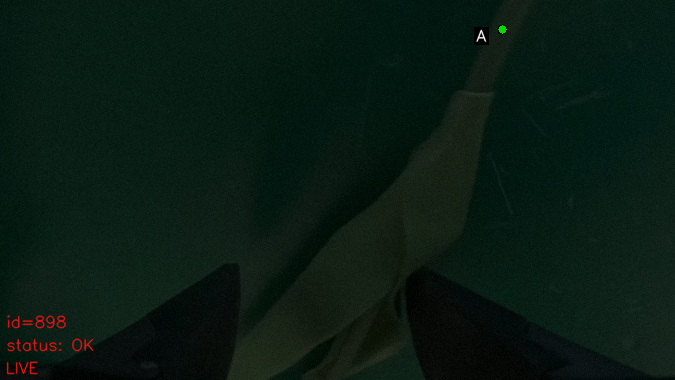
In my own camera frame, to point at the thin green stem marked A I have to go up.
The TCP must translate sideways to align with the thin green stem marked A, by 29 millimeters to the right.
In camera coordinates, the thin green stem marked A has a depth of 77 millimeters.
